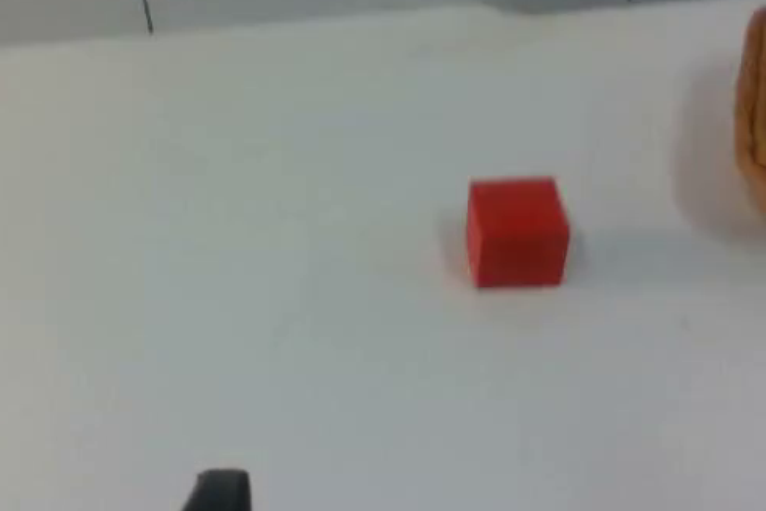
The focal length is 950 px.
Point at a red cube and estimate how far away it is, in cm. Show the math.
Location: (515, 225)
Edge pixels: (516, 180), (520, 285)
Apparent size = √((520 − 516)² + (285 − 180)²) = 105 px
Actual size ≈ 6.2 cm
Distance = focal length × actual size / apparent size = 950 × 6.2 / 105 = 56.1 cm
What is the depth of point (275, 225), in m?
0.62
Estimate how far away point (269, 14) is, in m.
0.80
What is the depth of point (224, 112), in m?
0.72
